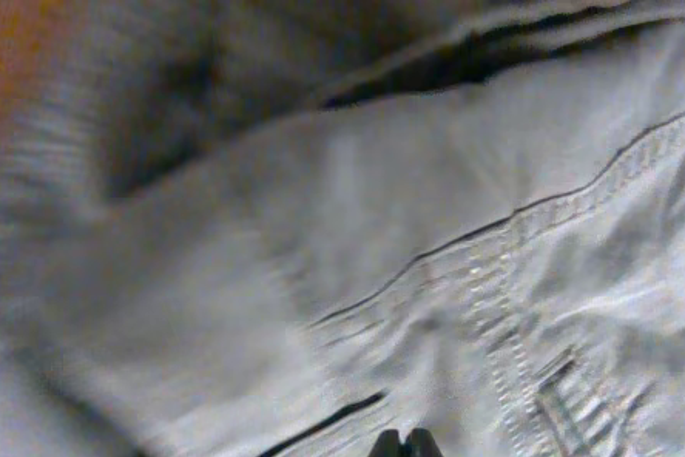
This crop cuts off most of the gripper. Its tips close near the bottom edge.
the cloth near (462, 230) less than 0.1 metres from the end effector fingertips
(Y/N)
=> Y
